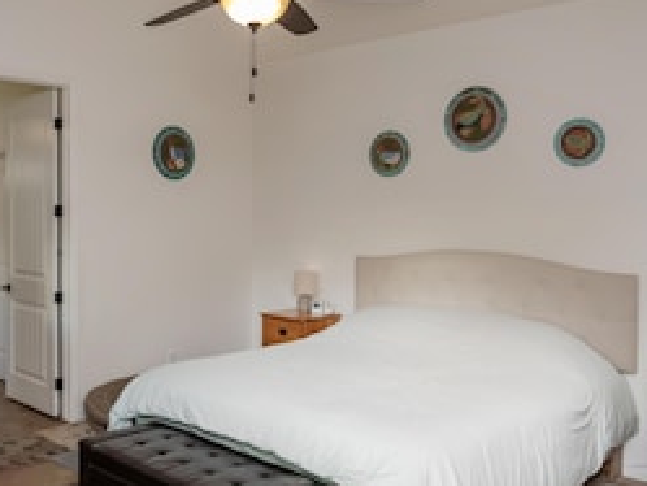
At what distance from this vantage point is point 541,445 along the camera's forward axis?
3.34 meters

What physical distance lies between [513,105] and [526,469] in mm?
2573

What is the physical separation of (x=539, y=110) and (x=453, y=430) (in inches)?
101

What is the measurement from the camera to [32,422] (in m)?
5.27

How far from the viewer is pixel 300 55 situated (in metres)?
6.34

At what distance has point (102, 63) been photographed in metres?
5.52

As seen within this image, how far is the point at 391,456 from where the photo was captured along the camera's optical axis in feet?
9.25

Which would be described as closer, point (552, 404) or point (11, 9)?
point (552, 404)

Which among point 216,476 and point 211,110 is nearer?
point 216,476

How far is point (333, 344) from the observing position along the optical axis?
4.53m

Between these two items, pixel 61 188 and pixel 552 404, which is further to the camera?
pixel 61 188

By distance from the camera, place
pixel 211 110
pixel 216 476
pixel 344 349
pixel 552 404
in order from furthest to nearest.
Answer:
pixel 211 110 → pixel 344 349 → pixel 552 404 → pixel 216 476

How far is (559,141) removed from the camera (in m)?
4.89

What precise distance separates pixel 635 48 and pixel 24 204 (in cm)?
420

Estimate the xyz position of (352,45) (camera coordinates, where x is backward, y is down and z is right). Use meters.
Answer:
(-6.01, -1.39, 0.16)

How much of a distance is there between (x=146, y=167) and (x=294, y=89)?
1.35 meters

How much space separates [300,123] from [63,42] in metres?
1.90

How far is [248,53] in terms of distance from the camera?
6584 millimetres

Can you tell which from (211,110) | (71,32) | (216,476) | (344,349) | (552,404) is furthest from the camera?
(211,110)

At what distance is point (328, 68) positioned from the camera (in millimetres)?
6142

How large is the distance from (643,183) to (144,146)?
10.8 ft

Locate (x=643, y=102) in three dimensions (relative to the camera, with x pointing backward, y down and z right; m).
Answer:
(-4.61, -0.71, 1.66)

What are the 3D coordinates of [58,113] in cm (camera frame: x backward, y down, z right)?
(-541, -89, -186)
